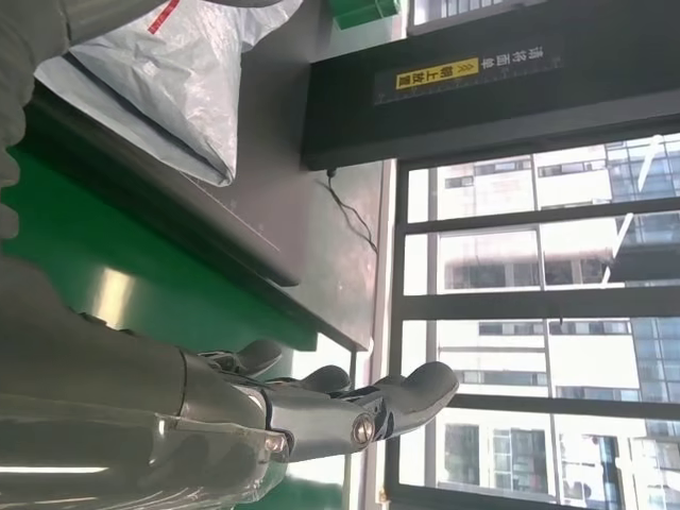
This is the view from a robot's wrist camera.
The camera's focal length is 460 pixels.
distance camera to the surface at <319, 118> = 56 cm
distance from camera to the surface at <338, 119> = 55 cm
the surface at <319, 118> ↔ the surface at <338, 119> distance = 3 cm
the surface at <565, 75> depth value = 45 cm
